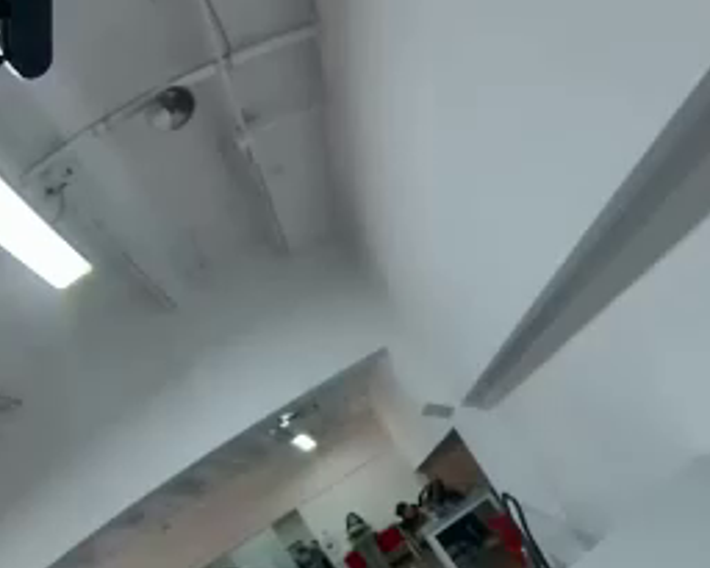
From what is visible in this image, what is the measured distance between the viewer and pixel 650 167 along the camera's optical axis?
2.188 feet

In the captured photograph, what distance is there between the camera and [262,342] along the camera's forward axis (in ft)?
7.23

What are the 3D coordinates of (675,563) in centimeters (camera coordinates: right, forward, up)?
(54.7, 46.9, -44.5)

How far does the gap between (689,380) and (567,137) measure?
617 millimetres

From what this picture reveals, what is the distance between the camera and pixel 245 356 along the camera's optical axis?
2182 millimetres

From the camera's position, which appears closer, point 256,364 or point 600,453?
point 600,453

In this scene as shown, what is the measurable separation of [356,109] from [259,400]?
1375 millimetres

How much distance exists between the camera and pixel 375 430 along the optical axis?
3480 mm

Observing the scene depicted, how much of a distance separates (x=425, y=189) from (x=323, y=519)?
2.92m

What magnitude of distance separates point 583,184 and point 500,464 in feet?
5.28

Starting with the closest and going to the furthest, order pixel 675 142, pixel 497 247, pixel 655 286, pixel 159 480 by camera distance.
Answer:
pixel 675 142, pixel 655 286, pixel 497 247, pixel 159 480

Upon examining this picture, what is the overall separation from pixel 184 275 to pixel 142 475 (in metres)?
1.09

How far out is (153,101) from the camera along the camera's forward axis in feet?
5.39

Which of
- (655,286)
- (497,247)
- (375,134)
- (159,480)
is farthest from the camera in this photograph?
(159,480)

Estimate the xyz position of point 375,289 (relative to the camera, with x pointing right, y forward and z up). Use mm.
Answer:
(107, 2259, -26)

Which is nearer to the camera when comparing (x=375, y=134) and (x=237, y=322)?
(x=375, y=134)

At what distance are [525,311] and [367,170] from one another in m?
0.88

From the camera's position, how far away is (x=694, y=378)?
761 millimetres

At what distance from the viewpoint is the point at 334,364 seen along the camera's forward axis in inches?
83.00

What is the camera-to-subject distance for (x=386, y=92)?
4.280 feet

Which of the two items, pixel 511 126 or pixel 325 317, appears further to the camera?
pixel 325 317

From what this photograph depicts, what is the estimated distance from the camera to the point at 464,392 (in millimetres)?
1744

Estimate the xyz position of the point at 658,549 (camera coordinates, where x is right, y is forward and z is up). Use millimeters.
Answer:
(572, 543, -469)
